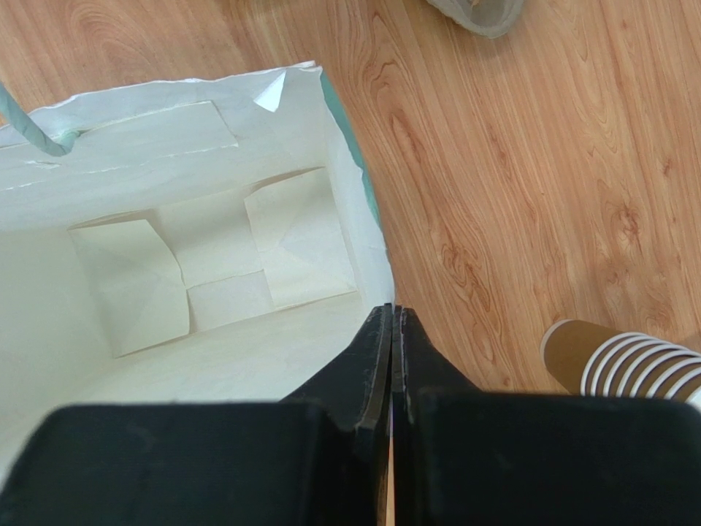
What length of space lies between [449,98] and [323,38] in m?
0.120

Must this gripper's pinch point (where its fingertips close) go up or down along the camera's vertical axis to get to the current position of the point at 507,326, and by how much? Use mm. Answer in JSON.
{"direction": "down", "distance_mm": 48}

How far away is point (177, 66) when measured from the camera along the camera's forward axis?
0.379 metres

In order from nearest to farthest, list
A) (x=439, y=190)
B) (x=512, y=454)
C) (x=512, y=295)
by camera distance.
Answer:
(x=512, y=454) → (x=439, y=190) → (x=512, y=295)

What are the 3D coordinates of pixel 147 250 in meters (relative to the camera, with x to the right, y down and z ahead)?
(-0.156, -0.009, 0.378)

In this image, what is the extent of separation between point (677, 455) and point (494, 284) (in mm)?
441

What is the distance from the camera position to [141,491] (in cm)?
3.2

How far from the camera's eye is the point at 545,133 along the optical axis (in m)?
0.435

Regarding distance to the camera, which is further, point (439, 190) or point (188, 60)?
point (439, 190)

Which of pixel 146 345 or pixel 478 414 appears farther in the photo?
pixel 146 345

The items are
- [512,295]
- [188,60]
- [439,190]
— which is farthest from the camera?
[512,295]

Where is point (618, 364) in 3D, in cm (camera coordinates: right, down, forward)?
(21.2, 8.0, 35.3)

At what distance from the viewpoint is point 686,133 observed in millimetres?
458

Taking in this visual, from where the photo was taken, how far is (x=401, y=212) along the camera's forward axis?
1.401 ft

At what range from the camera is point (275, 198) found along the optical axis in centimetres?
39.3

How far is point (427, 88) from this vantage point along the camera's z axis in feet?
1.350

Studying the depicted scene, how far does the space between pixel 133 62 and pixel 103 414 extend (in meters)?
0.405

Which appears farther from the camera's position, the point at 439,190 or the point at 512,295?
the point at 512,295

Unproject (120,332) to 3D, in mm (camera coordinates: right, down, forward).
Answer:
(-178, 54, 383)

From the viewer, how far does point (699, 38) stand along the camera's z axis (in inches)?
17.42

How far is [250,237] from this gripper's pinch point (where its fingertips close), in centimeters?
26.7

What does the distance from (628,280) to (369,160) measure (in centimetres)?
30.6

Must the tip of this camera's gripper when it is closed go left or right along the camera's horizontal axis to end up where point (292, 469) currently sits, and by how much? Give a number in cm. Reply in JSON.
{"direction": "left", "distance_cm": 1.6}

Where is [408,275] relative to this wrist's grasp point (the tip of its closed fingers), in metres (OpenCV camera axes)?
(0.043, -0.005, 0.289)

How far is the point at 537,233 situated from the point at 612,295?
115 millimetres

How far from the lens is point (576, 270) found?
46.5 centimetres

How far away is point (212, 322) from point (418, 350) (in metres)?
0.329
